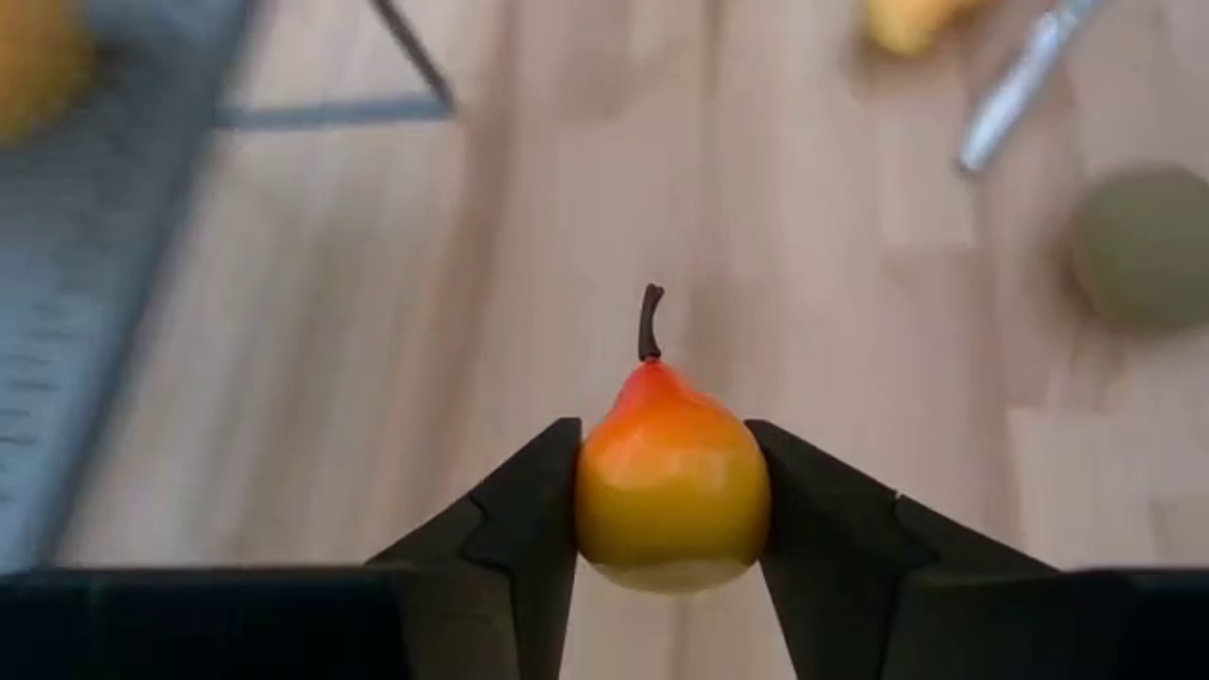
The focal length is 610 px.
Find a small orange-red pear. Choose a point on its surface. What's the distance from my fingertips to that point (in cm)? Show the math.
Where the fingertips would meet: at (665, 452), depth ≈ 11.0 cm
Small orange-red pear: at (673, 497), depth ≈ 8.2 cm
Forward = object depth − fingertip depth = 8.2 − 11.0 = -2.8 cm
Right of the fingertips ≈ -0.2 cm
Down from the fingertips ≈ 0.1 cm
Distance = √(forward² + right² + down²) = √((-2.8)² + (-0.2)² + 0.1²) = 2.8 cm
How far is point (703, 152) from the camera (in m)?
0.340
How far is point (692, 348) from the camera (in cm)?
30.3
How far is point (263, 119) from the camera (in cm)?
42.2
